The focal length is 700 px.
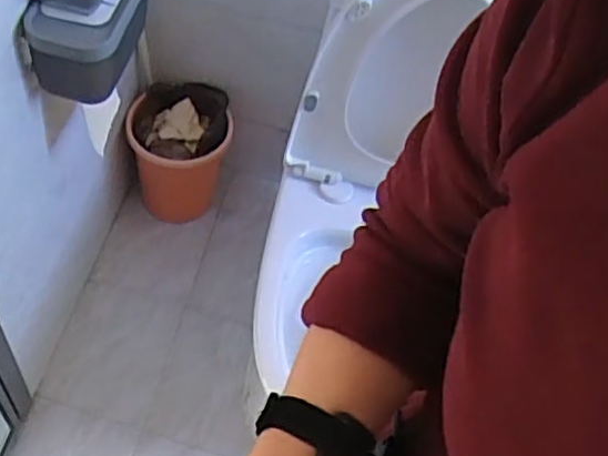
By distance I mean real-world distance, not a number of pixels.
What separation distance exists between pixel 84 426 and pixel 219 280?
42.5cm

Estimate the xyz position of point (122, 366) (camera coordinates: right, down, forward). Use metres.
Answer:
(-0.372, 0.284, 1.391)

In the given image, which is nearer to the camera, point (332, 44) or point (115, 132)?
point (332, 44)

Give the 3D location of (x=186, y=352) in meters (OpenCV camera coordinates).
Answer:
(-0.248, 0.260, 1.445)

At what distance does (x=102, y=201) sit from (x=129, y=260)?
0.180 metres

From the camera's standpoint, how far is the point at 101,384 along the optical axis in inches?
53.56

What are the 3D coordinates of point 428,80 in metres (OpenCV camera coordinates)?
(0.182, -0.226, 1.134)

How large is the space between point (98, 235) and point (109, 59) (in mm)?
572

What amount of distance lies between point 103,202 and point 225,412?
0.496 metres

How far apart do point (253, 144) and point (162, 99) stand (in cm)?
22.2

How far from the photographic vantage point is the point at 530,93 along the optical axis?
0.261 metres

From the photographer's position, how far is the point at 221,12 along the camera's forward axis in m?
1.408

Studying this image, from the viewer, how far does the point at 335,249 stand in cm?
126.7

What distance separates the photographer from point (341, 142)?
47.70 inches

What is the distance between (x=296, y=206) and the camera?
4.069ft

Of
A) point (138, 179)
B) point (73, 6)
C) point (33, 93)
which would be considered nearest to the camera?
point (73, 6)

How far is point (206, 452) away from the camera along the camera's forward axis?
1.344 m

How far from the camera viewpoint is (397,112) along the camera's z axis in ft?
3.856

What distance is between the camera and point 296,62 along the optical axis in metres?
1.546

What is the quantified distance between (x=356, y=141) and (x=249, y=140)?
378mm

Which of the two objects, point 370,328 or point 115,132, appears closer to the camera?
point 370,328

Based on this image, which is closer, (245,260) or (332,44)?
(332,44)

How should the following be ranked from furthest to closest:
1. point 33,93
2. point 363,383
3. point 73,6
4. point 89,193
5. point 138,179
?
1. point 138,179
2. point 89,193
3. point 33,93
4. point 73,6
5. point 363,383
